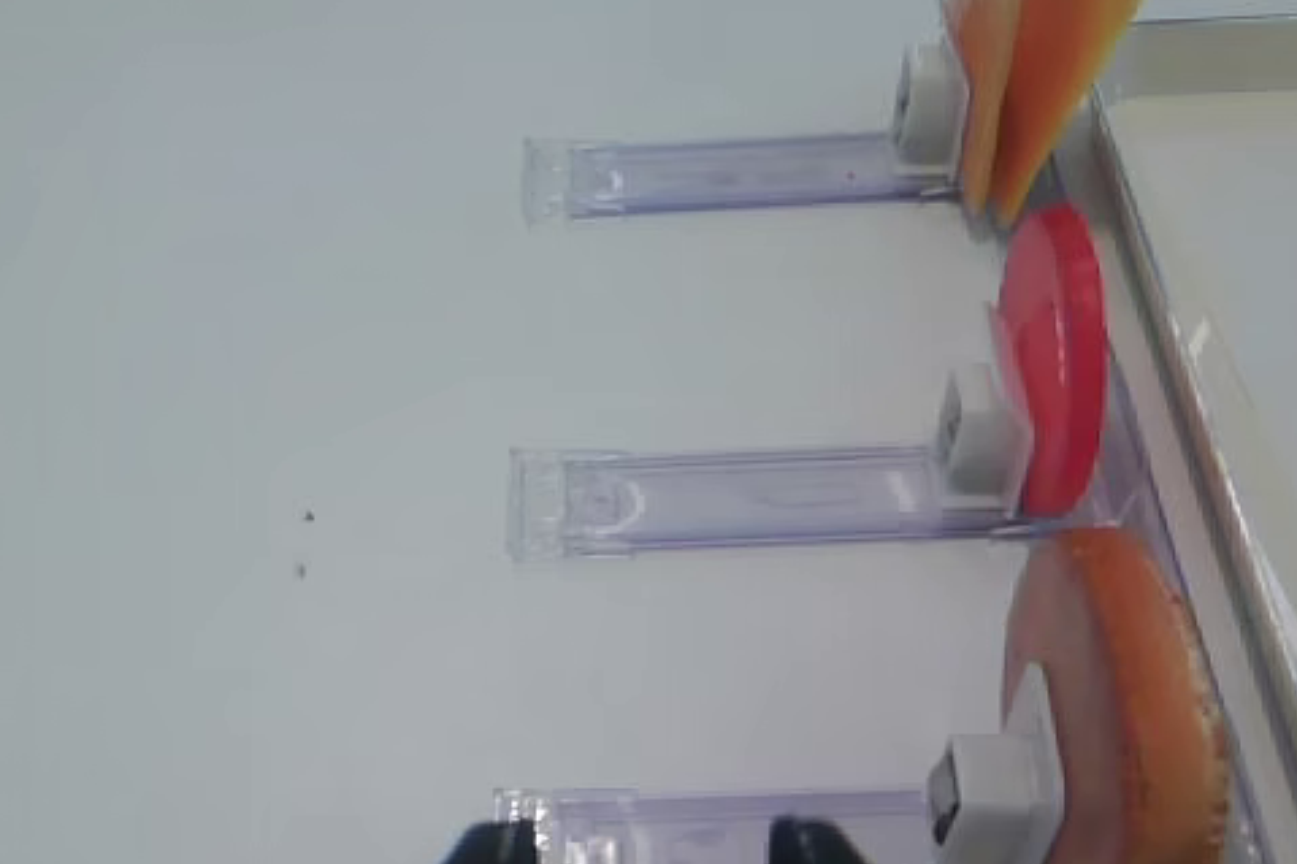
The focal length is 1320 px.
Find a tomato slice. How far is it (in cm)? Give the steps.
Position in the image: (1051, 320)
Edge pixels: (1051, 207), (1051, 515)
Size in the image = 515 − 207 = 308 px
Actual size ≈ 8.0 cm
Distance = focal length × actual size / size in the image = 1320 × 8.0 / 308 = 34.3 cm
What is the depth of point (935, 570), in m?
0.38
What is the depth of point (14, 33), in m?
0.56
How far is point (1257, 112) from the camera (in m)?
0.49
